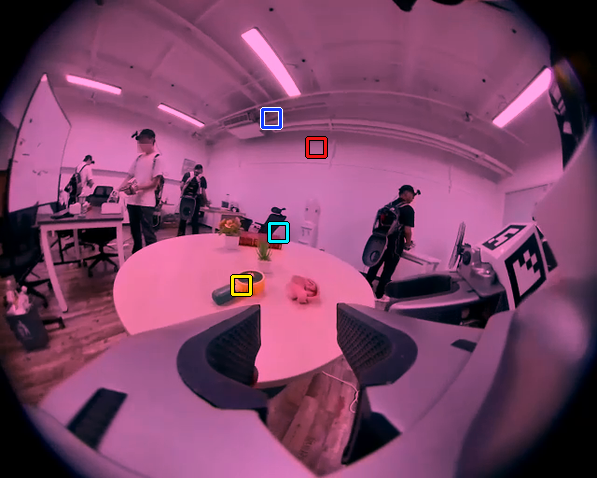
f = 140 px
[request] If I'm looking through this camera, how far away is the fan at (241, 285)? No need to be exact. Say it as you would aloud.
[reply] Thirty-three centimetres
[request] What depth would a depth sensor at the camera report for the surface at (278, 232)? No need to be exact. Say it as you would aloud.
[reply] Three hundred thirty centimetres
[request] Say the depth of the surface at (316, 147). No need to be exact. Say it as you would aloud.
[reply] Two hundred ninety centimetres
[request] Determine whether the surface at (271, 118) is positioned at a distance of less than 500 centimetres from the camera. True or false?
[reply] True
